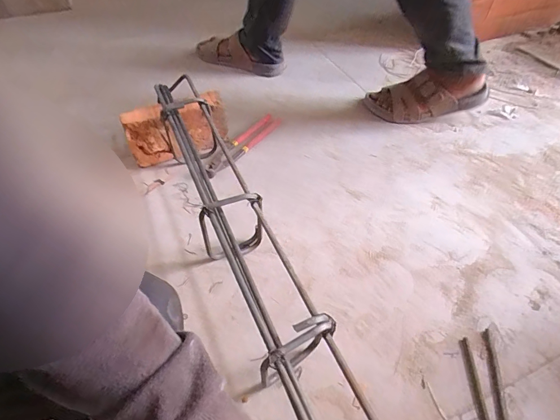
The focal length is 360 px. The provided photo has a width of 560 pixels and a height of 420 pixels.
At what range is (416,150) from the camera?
0.736 m

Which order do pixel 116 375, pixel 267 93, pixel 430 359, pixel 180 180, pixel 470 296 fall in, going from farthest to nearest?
1. pixel 267 93
2. pixel 180 180
3. pixel 470 296
4. pixel 430 359
5. pixel 116 375

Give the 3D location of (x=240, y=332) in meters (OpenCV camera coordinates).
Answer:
(-0.054, 0.166, 0.485)

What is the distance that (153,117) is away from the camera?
25.11 inches

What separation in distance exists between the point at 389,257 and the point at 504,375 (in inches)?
8.21

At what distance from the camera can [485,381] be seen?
44.3 centimetres

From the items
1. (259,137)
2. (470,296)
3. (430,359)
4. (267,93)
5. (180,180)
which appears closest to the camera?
(430,359)

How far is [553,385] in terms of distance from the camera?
17.24 inches

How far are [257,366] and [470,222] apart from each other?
1.383 ft

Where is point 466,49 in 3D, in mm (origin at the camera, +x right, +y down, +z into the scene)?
(346, -298, 661)

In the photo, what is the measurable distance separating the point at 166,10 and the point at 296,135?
905 millimetres

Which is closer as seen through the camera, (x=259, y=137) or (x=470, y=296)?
(x=470, y=296)

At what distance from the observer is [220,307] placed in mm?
510

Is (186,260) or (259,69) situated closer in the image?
(186,260)

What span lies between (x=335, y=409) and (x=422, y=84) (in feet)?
2.147

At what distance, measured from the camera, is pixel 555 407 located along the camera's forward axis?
42.1cm

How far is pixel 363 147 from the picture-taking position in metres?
0.745

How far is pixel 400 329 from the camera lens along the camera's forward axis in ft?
1.600

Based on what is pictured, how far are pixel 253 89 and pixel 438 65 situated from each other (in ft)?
1.437

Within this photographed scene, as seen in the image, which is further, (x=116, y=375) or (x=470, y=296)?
(x=470, y=296)

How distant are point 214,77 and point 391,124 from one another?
1.609 feet

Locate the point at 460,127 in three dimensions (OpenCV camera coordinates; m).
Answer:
(0.392, -0.180, 0.776)

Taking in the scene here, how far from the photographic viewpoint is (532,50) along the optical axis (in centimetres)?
93.1
